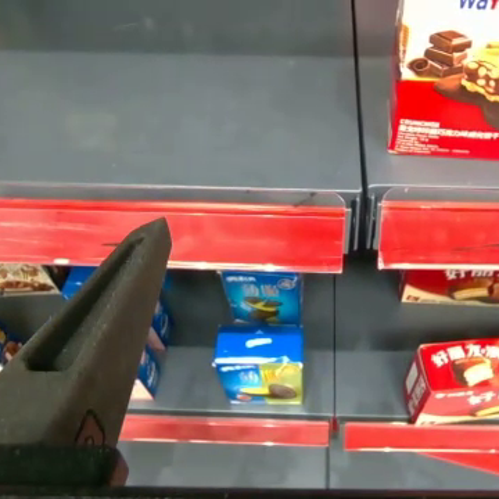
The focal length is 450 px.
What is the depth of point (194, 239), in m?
0.26
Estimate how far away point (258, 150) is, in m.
0.27
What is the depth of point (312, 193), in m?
0.25
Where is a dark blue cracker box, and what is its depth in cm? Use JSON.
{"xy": [259, 351], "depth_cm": 48.9}
